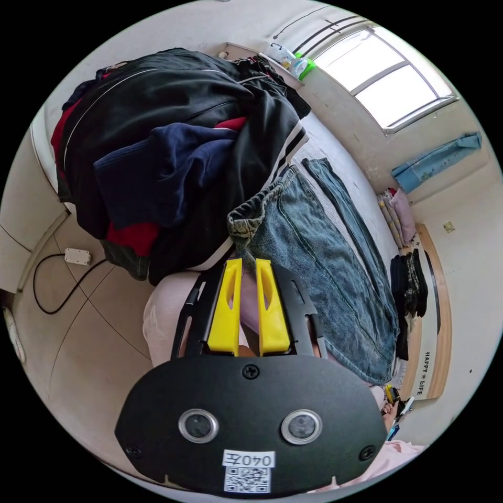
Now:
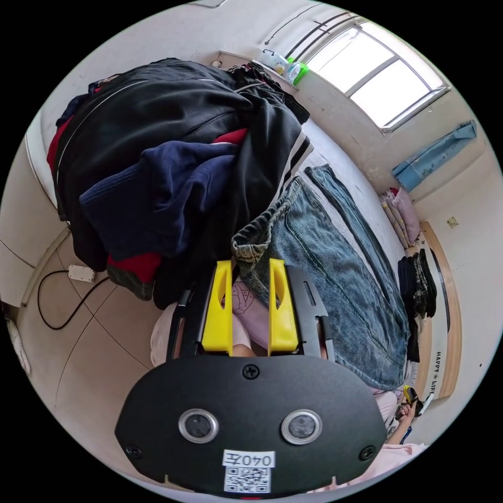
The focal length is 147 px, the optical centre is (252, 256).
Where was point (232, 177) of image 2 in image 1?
[230, 159]
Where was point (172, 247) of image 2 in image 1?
[170, 216]
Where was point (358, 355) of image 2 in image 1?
[345, 342]
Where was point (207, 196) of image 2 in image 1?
[205, 173]
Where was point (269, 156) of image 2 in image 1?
[265, 142]
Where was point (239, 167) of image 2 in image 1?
[236, 150]
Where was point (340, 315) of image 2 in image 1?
[328, 299]
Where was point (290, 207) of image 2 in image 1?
[283, 191]
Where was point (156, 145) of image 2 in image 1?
[164, 125]
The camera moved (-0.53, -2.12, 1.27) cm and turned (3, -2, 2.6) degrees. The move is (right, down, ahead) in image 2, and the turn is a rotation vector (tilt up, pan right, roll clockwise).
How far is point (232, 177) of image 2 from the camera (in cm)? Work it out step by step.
Same point in image 1: (230, 159)
Lens distortion: too large to triangulate
Estimated depth ≈ 15.5 cm
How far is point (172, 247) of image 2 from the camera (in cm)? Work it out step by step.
Same point in image 1: (170, 216)
Lens distortion: too large to triangulate
Estimated depth ≈ 12.5 cm
